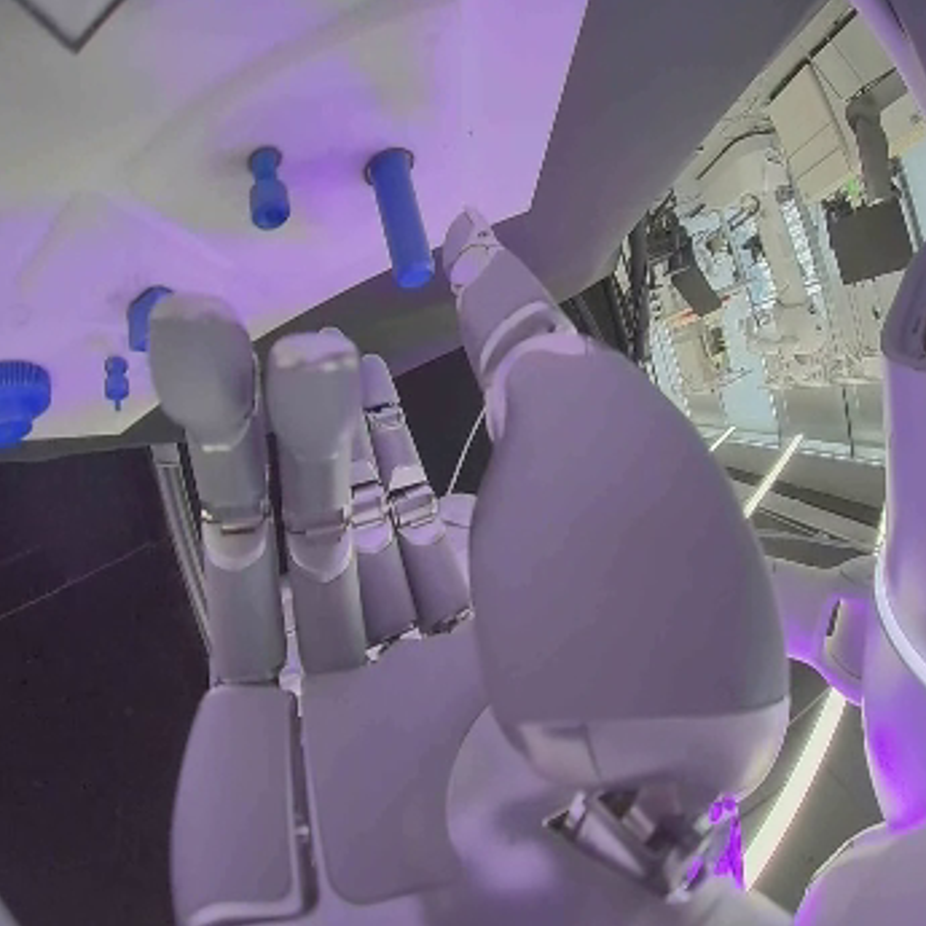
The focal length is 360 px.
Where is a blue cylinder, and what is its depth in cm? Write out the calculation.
Location: (390, 173)
Opposite edges: (386, 152), (413, 288)
Apparent size = √((413 - 386)² + (288 - 152)²) = 139 px
Real size ≈ 4.7 cm
Depth = focal length · real size / apparent size = 360 · 4.7 / 139 = 12.2 cm
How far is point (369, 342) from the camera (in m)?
0.371
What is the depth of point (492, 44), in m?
0.102
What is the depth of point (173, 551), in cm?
62.2
